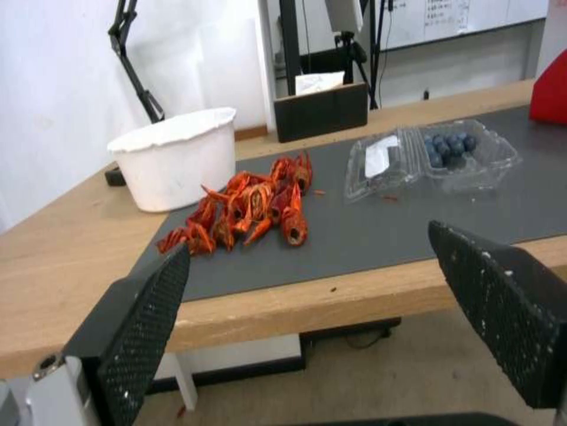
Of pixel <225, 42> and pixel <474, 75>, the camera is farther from pixel <474, 75>.
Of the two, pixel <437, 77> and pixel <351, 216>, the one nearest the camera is pixel <351, 216>.
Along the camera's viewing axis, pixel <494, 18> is 2.4 m out.
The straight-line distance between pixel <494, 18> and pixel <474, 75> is 0.4 m.
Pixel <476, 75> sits 2.7 m from the camera.
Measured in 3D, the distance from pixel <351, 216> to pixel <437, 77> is 2.8 m.
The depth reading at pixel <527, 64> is 2.6 m.
